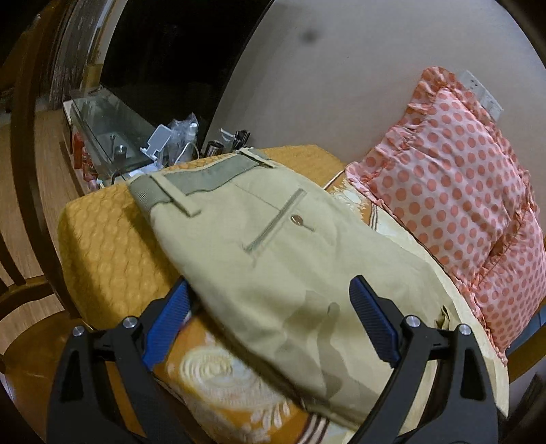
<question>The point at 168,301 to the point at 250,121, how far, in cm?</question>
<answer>71.8 centimetres.</answer>
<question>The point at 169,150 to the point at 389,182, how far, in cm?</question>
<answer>60.9 centimetres.</answer>
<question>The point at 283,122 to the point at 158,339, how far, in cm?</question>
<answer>68.3 centimetres.</answer>
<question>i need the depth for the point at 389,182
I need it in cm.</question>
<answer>43.1 centimetres.</answer>
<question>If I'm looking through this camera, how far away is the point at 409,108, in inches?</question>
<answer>16.7 inches.</answer>
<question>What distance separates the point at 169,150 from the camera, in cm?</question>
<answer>54.7 centimetres.</answer>
